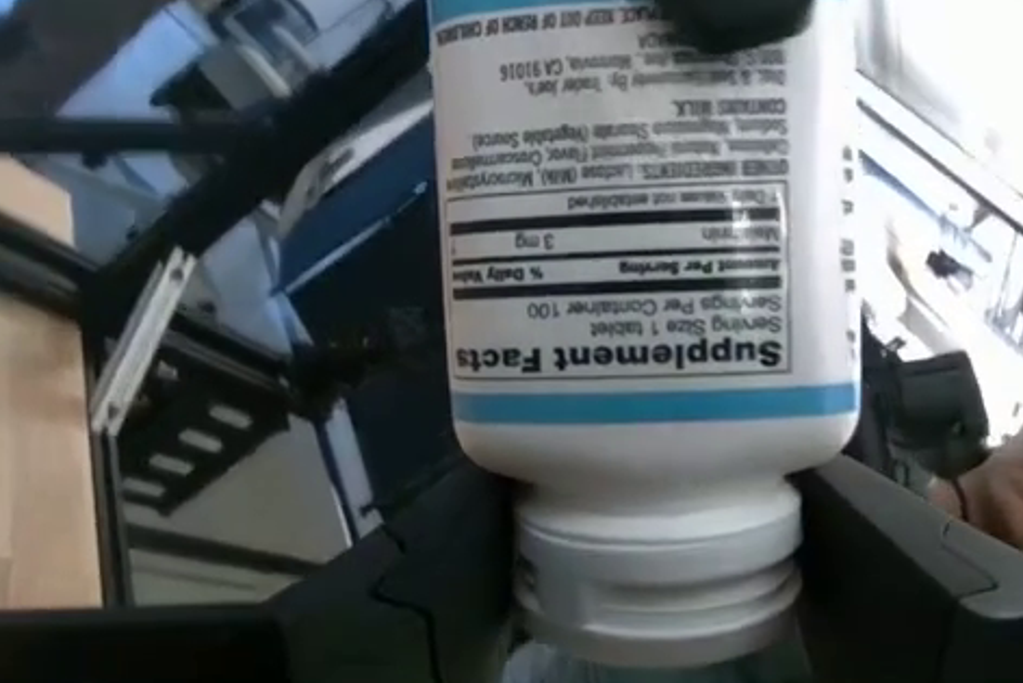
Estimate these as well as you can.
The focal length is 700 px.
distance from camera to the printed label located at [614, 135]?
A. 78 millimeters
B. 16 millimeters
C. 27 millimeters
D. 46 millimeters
A

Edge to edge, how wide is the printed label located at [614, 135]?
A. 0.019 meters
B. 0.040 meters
B

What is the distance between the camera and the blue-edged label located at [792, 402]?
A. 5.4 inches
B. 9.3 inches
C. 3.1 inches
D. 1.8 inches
C

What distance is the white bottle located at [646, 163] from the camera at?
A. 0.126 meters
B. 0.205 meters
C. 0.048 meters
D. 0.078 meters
D

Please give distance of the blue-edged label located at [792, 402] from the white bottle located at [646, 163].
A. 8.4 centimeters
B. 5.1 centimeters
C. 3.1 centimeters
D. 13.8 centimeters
C

